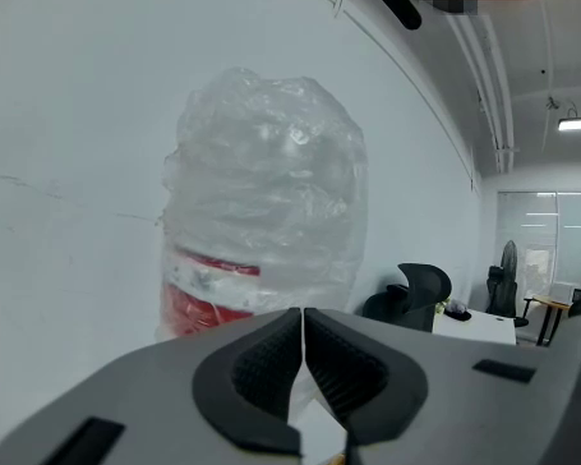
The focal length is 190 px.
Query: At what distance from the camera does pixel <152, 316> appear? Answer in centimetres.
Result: 30.0cm
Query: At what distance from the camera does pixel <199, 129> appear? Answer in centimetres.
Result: 14.4cm
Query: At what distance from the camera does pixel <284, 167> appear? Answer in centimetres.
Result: 14.7cm
